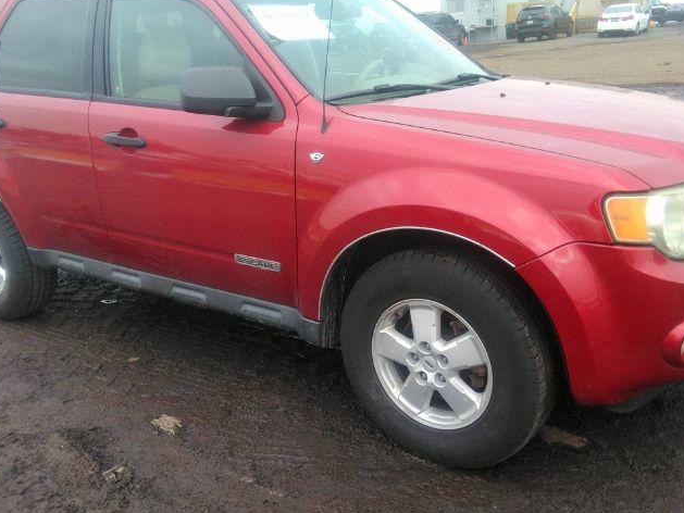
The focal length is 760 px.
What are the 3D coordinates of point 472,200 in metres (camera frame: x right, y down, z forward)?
(0.44, -0.19, 2.55)

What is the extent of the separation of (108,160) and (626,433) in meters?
2.59

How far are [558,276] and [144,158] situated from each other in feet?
6.42

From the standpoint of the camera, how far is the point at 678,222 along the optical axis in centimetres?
243

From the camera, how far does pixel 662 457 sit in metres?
2.88

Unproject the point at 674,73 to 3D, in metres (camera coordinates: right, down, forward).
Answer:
(7.34, -4.04, 16.59)

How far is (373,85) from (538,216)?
3.92 feet

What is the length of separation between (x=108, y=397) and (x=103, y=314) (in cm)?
116

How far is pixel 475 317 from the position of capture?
2645mm

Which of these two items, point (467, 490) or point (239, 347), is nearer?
point (467, 490)

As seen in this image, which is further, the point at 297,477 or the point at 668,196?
the point at 297,477

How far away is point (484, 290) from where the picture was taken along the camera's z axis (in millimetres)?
2607

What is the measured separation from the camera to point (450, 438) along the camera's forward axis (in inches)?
113

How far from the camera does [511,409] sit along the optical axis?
2.66m

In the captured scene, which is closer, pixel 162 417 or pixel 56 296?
pixel 162 417

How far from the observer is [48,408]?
3547 mm

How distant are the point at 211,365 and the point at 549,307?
2.01 meters

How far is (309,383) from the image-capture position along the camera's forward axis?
367cm

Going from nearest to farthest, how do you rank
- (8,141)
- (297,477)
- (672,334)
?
(672,334)
(297,477)
(8,141)

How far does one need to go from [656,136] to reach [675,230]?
1.39ft

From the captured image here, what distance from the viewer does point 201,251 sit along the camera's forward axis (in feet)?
11.2

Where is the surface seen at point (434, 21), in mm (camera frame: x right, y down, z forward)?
(4067, -10353, 33282)

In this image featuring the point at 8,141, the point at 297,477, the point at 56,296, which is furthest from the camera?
the point at 56,296
